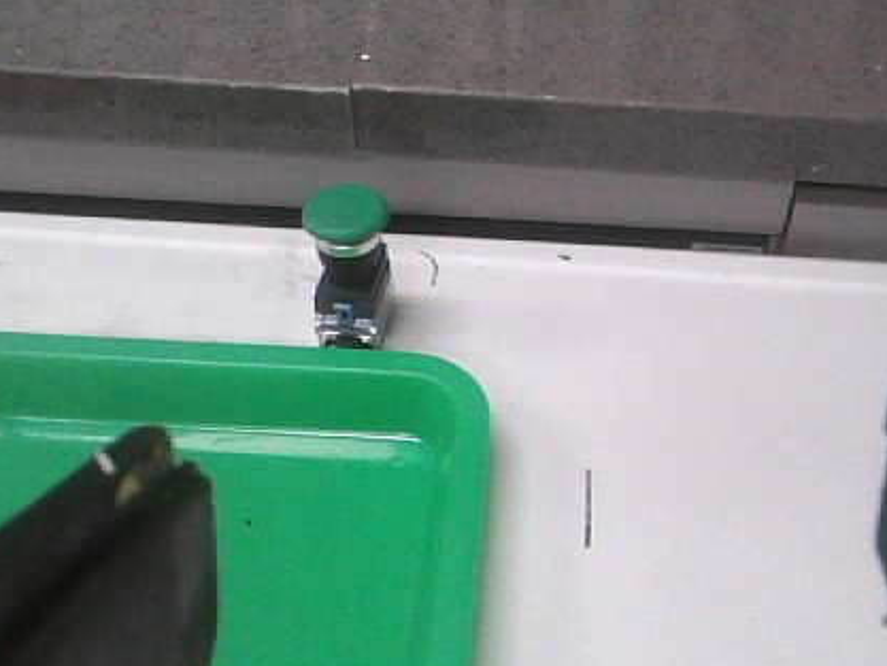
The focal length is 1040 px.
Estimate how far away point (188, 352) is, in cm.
45.4
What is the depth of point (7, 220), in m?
0.57
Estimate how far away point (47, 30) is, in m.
0.54
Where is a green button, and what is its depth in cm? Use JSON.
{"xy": [345, 211], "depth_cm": 46.4}
